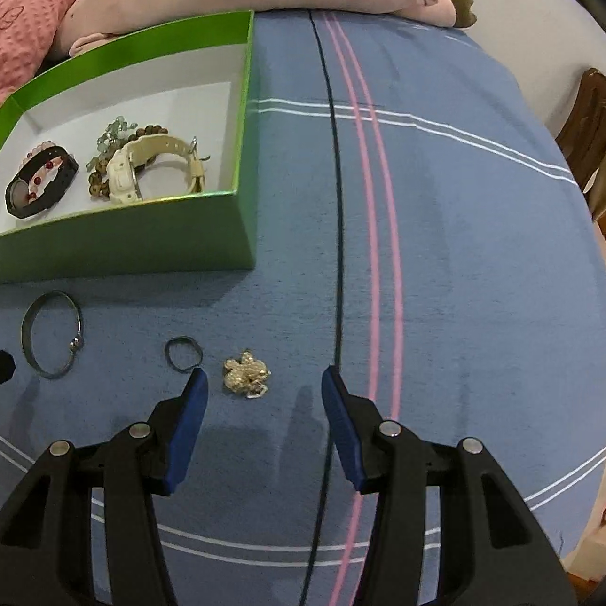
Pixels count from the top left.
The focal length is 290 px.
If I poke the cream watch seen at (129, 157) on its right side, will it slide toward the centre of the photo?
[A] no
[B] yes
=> [A]
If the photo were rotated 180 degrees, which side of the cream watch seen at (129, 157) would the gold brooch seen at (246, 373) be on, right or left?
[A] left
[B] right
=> [A]
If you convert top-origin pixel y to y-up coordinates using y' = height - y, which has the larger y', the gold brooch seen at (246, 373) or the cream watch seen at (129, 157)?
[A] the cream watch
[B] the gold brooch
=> [A]
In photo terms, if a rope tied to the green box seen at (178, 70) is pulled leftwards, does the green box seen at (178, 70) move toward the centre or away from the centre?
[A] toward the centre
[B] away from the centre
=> [B]
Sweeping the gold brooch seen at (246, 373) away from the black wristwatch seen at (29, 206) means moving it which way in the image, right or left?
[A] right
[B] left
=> [A]
